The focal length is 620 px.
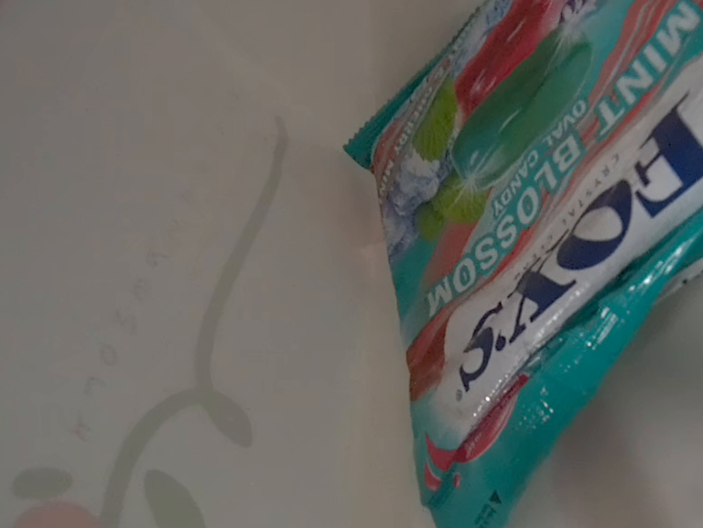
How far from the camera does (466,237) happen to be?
0.16m

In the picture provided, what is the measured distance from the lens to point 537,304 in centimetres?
12.7

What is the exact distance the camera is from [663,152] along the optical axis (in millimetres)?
109

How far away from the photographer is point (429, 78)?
20.1cm

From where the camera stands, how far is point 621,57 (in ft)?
0.43

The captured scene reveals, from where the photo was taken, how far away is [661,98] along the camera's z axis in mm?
115
